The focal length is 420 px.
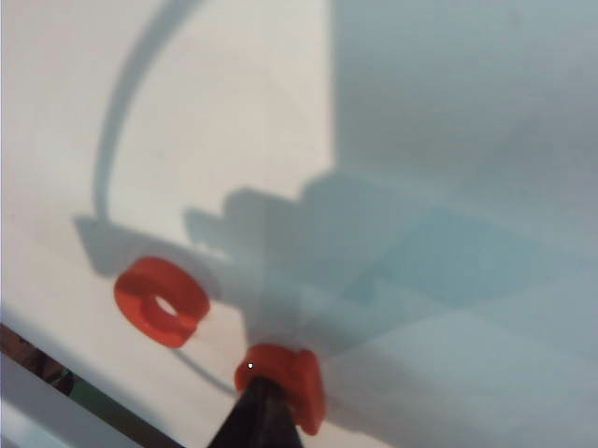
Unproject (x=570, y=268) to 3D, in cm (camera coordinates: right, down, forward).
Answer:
(3.8, 0.7, 6.1)

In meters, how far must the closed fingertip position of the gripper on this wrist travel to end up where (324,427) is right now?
0.024

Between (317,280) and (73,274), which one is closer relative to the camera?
(317,280)

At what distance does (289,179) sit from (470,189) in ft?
0.093

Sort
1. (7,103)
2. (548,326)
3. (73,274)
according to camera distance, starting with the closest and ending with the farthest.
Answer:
(548,326), (7,103), (73,274)

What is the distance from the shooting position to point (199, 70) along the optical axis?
0.217 feet

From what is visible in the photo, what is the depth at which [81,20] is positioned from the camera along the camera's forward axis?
7.0 centimetres

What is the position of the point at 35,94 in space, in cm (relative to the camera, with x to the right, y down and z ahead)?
(-5.3, -2.5, 8.3)

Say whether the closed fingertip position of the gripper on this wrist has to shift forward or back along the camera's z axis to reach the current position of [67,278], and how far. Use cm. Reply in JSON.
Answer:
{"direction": "forward", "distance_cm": 2.2}

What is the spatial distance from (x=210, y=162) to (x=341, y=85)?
0.094 ft

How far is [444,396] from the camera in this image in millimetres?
85

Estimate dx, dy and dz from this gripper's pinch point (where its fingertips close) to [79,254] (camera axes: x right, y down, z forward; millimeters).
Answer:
(-48, -29, 13)

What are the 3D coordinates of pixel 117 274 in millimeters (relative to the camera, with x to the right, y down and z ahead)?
(-47, 13, 107)

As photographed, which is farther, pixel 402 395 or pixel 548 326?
pixel 402 395

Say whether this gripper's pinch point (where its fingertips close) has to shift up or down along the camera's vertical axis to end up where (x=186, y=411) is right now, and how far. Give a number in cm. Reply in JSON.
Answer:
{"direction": "down", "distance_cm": 2.2}

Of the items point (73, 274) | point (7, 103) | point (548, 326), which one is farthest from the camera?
point (73, 274)

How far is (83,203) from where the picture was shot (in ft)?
0.315

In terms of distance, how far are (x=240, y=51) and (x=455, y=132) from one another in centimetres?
3.2

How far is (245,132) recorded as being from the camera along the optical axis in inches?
2.72

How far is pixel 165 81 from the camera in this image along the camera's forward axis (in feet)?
0.229

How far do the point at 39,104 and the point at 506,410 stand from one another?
0.355 feet

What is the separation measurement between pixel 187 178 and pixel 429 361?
5.8 cm

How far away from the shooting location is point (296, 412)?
0.312 feet

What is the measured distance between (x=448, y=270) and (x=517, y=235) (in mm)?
12

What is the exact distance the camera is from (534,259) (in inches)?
2.45

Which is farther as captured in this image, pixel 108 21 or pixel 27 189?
pixel 27 189

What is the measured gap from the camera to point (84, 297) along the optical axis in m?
0.120
